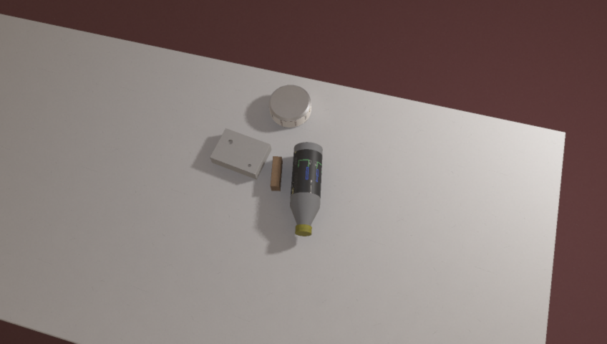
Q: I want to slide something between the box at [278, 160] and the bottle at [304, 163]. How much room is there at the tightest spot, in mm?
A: 23 millimeters
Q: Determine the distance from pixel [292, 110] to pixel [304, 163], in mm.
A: 133 millimeters
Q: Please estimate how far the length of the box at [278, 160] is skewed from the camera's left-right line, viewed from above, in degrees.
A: 87°
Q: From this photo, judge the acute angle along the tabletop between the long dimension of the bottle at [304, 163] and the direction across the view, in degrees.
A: 87°
